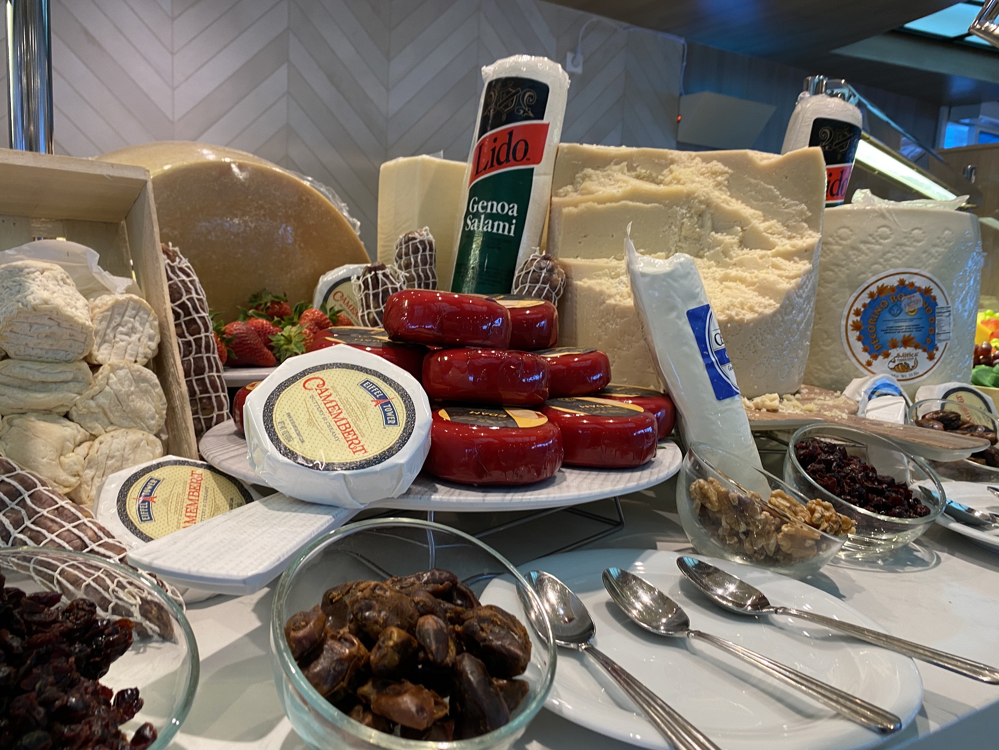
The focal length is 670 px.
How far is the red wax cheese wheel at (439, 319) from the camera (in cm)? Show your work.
Edge pixels: (383, 313), (511, 324)
True size ≈ 15.4 cm
Size in the image = √((511 - 383)² + (324 - 313)²) = 128 px
Depth = focal length × true size / size in the image = 670 × 15.4 / 128 = 80.6 cm
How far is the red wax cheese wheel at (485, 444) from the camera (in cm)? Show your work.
Edge pixels: (431, 443), (563, 447)
True size ≈ 13.7 cm
Size in the image = √((563 - 431)² + (447 - 443)²) = 132 px
Depth = focal length × true size / size in the image = 670 × 13.7 / 132 = 69.5 cm
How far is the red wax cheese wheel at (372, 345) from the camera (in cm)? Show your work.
Edge pixels: (315, 335), (422, 366)
True size ≈ 14.2 cm
Size in the image = √((422 - 315)² + (366 - 335)²) = 111 px
Depth = focal length × true size / size in the image = 670 × 14.2 / 111 = 85.7 cm
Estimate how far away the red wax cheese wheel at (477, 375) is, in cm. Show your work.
Edge pixels: (422, 371), (549, 380)
True size ≈ 15.0 cm
Size in the image = √((549 - 422)² + (380 - 371)²) = 127 px
Depth = focal length × true size / size in the image = 670 × 15.0 / 127 = 79.1 cm
